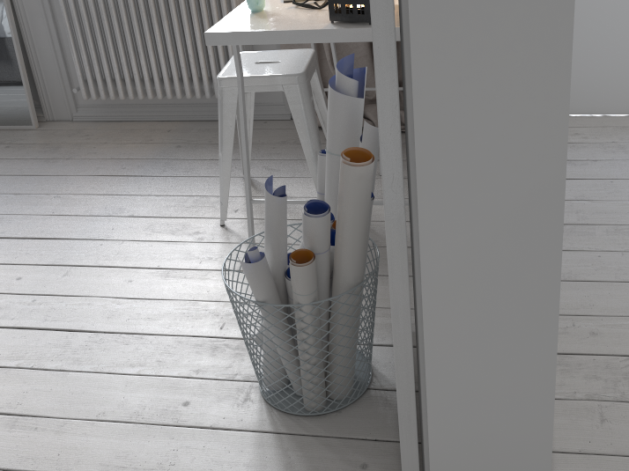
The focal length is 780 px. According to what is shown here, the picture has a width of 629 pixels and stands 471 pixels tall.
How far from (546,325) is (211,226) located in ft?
5.62

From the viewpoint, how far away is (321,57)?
11.2ft

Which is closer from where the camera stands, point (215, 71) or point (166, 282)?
point (166, 282)

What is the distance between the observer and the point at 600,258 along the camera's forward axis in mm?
2361

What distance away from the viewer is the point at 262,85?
2576 mm

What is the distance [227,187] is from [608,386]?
56.7 inches

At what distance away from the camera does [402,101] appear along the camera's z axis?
3381 mm

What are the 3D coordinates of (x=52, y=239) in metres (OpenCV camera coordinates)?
(-0.93, 0.01, 2.85)

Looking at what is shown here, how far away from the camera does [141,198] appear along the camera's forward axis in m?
3.07

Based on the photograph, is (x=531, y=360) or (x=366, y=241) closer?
(x=531, y=360)

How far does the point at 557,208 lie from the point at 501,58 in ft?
0.83

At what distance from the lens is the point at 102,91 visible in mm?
3715

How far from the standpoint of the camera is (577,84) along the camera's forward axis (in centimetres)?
332

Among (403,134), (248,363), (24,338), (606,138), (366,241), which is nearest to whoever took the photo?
(366,241)

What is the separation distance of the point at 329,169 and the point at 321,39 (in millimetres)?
442

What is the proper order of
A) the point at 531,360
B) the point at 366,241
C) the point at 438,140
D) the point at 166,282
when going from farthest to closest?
the point at 166,282
the point at 366,241
the point at 531,360
the point at 438,140

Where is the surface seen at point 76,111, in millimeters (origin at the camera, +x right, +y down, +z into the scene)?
(-1178, -617, 3933)

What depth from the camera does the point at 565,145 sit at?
112 centimetres

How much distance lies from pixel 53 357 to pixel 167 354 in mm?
322

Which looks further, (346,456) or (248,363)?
(248,363)

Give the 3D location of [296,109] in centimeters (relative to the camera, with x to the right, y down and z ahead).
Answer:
(-6, -42, 259)

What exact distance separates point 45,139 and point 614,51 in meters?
2.61

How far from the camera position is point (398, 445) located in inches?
70.3
